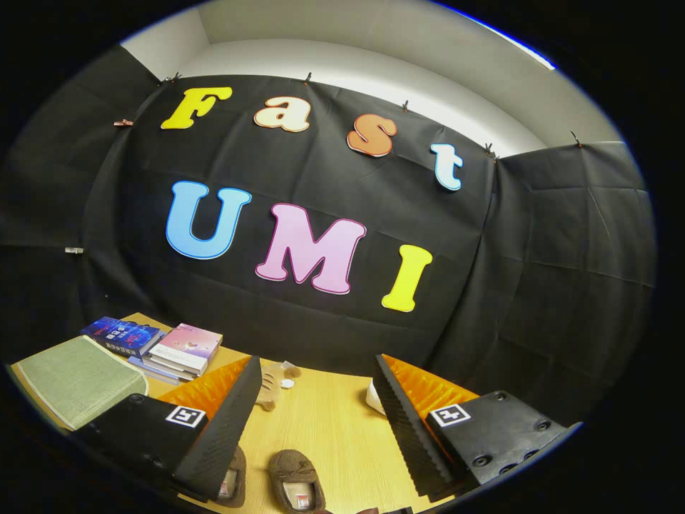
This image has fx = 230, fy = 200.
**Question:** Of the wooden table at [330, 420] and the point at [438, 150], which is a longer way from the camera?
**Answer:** point at [438, 150]

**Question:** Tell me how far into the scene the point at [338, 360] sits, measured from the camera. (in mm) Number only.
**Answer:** 882

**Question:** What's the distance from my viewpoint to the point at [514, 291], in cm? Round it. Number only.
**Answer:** 82

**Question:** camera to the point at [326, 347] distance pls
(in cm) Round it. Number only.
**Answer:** 87

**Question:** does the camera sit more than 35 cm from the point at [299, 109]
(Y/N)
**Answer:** Y

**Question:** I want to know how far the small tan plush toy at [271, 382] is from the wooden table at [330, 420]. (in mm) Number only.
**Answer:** 206

